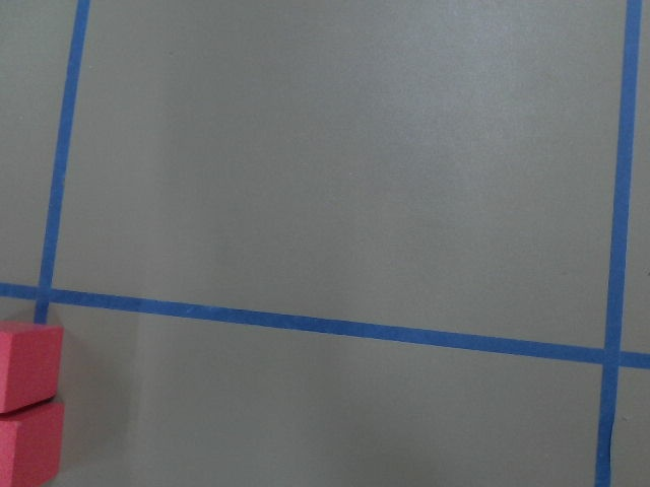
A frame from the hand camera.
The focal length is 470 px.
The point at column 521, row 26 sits 32.7 cm from the camera.
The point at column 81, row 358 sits 33.4 cm from the camera.
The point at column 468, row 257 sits 31.8 cm from the camera.
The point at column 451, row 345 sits 31.5 cm from the camera.
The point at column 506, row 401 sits 31.0 cm from the camera.
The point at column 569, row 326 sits 31.0 cm from the camera.
